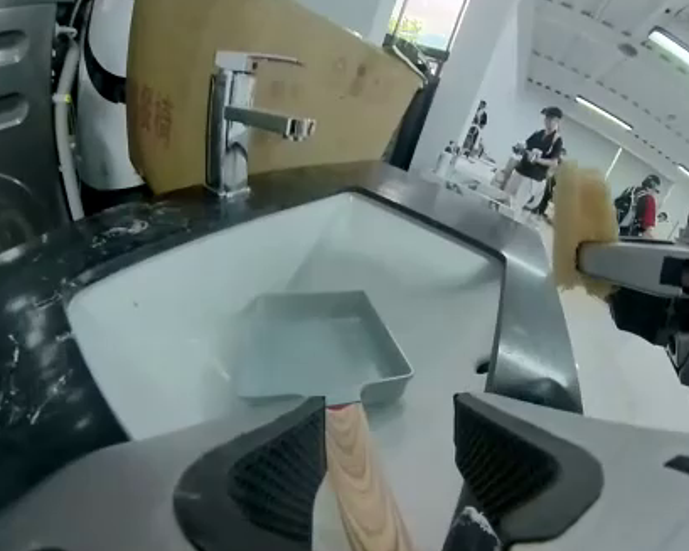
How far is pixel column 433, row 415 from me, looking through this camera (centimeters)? 22.4 centimeters.
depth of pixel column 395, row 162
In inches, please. 61.0 inches.
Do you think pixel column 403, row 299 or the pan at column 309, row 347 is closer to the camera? The pan at column 309, row 347.
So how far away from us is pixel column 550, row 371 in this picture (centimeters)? 17.2 centimeters.
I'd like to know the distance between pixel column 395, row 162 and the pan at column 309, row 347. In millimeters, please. 1525 millimeters.
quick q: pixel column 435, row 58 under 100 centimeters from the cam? No.
